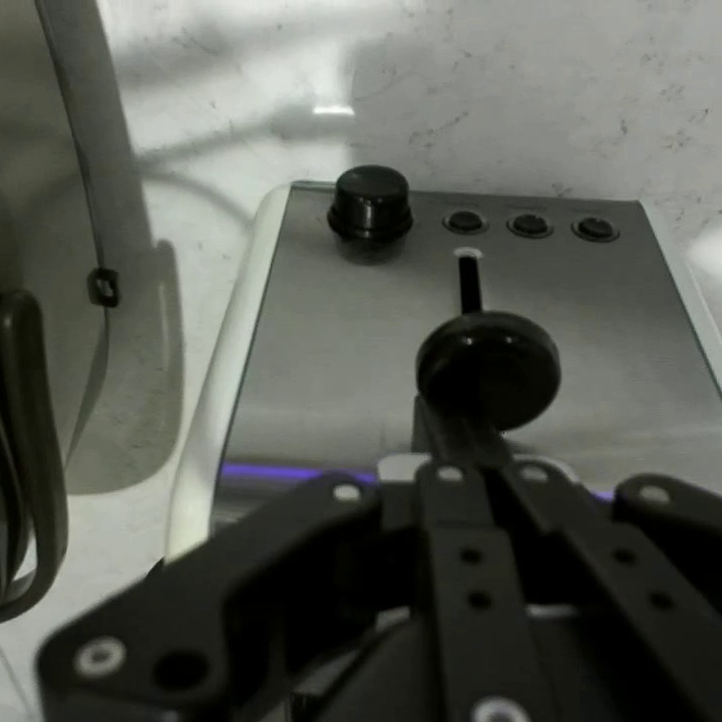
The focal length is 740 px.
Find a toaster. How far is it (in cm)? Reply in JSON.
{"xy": [356, 331], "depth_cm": 21.7}
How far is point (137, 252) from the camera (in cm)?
34.0
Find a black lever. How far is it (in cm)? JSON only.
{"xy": [492, 351], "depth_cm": 16.1}
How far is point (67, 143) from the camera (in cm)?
25.2
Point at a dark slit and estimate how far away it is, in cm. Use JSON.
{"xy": [469, 285], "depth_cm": 23.4}
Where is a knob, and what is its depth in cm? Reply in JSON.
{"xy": [370, 206], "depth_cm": 24.4}
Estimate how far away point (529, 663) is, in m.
0.076
